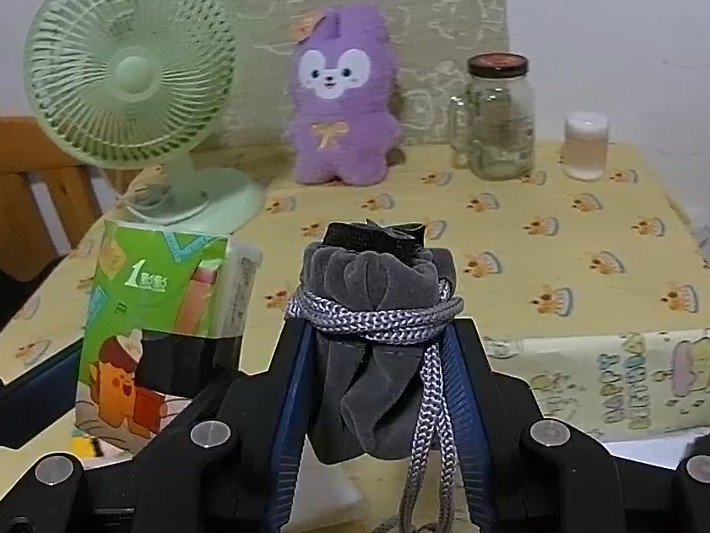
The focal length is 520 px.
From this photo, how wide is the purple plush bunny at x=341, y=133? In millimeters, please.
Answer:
My estimate is 119 millimeters.
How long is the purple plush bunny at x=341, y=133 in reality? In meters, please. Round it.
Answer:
around 0.22 meters
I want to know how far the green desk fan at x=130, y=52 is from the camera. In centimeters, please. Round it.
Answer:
41 centimeters.
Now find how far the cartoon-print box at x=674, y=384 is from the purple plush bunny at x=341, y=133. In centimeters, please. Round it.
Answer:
I get 46 centimeters.
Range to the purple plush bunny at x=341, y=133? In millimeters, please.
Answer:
I'd estimate 609 millimeters.
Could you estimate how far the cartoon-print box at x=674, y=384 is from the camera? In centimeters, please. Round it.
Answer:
Roughly 24 centimeters from the viewpoint.
